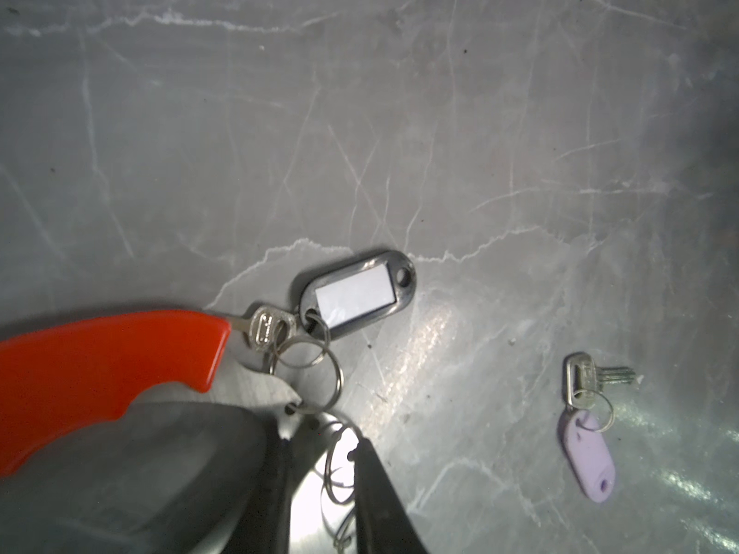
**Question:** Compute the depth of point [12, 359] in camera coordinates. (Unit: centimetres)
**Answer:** 6.3 centimetres

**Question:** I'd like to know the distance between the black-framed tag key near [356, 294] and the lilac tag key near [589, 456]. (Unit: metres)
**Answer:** 0.145 metres

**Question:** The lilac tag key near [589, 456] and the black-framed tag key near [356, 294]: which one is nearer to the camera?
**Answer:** the black-framed tag key

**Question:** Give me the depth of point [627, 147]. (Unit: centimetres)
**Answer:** 19.2 centimetres

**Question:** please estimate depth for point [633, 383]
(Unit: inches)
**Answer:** 7.5 inches

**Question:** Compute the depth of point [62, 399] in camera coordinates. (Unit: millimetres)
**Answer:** 69 millimetres

